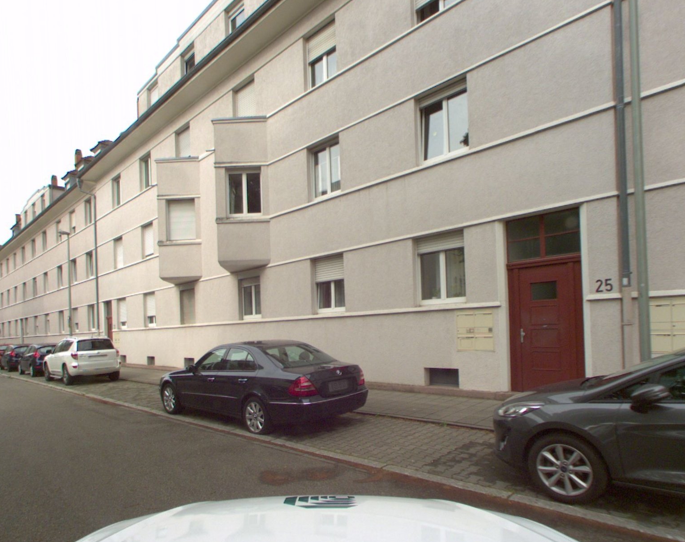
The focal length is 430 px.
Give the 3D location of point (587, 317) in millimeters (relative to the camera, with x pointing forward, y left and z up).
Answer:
(7442, -4025, -794)

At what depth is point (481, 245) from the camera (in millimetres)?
8768

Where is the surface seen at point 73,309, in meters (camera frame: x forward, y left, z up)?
(26.05, 16.90, -2.33)

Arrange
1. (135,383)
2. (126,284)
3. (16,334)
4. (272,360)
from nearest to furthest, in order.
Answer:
(272,360) → (135,383) → (126,284) → (16,334)

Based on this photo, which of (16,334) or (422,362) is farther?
(16,334)

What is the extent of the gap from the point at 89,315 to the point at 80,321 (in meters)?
1.31

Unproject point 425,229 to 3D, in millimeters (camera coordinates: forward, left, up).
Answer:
(9659, -1731, 831)

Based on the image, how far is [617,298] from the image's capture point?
23.6 feet

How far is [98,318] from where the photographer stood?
74.5 feet

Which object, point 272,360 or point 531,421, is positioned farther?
point 272,360

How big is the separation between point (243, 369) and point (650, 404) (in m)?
5.47

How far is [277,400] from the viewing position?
6.32 m

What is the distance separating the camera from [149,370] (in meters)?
18.1

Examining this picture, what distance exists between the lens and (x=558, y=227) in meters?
10.4

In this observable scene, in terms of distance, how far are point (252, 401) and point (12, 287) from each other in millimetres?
42314

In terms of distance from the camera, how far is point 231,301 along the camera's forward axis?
14.3 m

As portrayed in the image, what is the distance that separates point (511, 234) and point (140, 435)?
7.85 m

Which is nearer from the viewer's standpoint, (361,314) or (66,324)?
(361,314)

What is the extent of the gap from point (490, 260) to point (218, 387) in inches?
221

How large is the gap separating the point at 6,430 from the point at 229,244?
7401 millimetres

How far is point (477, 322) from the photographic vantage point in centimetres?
866

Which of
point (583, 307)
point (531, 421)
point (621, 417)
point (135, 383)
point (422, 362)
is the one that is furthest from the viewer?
point (135, 383)

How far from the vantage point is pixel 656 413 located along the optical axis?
11.3 ft
